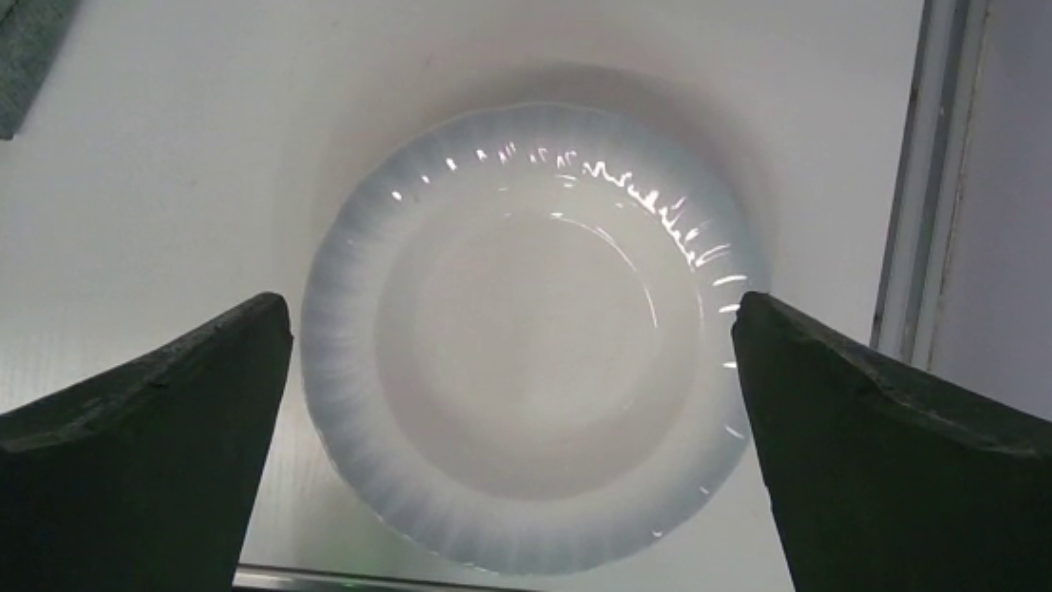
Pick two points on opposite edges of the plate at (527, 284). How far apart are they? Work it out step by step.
Real size ≈ 20.7 cm
Opposite edges: (503, 572), (554, 105)
Size in pixels = √((554 − 503)² + (572 − 105)²) = 470 px
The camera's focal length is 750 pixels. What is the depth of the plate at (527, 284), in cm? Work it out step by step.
Distance from the camera = focal length × real size / size in pixels = 750 × 20.7 / 470 = 33.0 cm
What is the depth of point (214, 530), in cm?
11.0
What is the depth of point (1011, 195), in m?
0.378
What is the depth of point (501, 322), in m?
0.351
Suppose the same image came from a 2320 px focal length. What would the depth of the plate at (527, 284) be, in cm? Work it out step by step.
Distance from the camera = focal length × real size / size in pixels = 2320 × 20.7 / 470 = 102.2 cm
